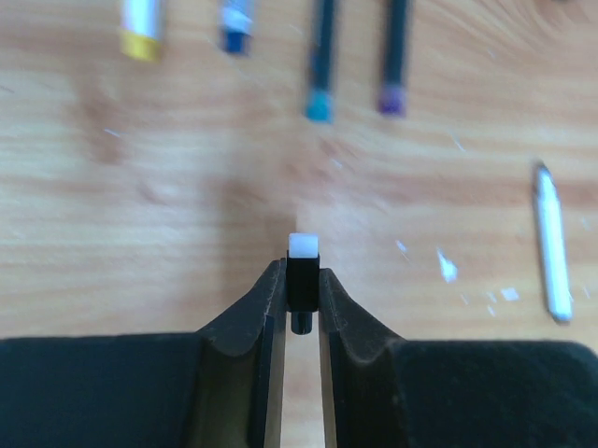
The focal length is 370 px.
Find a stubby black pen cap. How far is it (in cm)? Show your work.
Location: (300, 284)
Edges: (302, 233), (302, 334)
Apparent size = 334 − 233 = 101 px
Real size ≈ 4.1 cm
Depth = focal length × real size / apparent size = 370 × 4.1 / 101 = 15.0 cm
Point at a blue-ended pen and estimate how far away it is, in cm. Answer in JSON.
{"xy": [235, 26], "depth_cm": 13.5}
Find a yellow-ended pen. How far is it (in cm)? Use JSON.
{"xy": [141, 33], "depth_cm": 13.0}
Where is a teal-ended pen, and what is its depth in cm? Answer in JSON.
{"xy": [320, 65], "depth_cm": 14.6}
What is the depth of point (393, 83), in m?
0.152
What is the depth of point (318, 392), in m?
0.184
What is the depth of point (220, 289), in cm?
16.4
